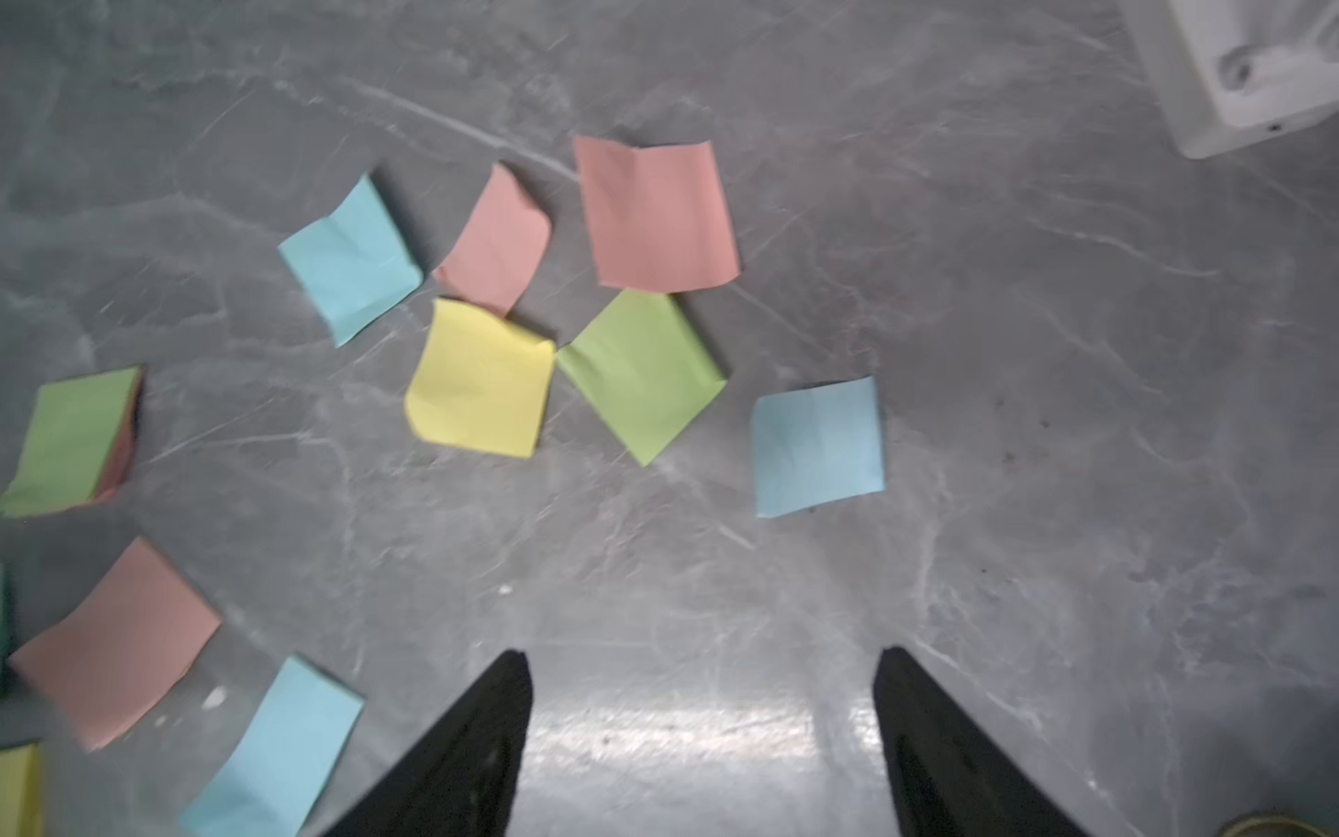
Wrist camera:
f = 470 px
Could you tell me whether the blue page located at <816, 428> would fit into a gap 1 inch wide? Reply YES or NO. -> NO
